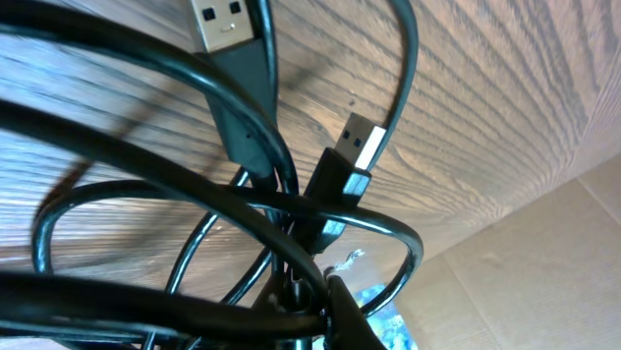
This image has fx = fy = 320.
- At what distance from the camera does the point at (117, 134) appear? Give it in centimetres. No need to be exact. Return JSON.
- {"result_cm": 9}
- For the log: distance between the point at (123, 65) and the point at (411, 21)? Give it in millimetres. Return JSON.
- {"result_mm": 79}
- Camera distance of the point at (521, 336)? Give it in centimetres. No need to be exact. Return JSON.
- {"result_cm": 78}
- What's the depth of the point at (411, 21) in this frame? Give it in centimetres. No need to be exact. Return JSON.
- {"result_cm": 10}
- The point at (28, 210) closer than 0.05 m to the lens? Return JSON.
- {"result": false}
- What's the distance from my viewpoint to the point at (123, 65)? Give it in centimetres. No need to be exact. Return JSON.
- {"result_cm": 7}
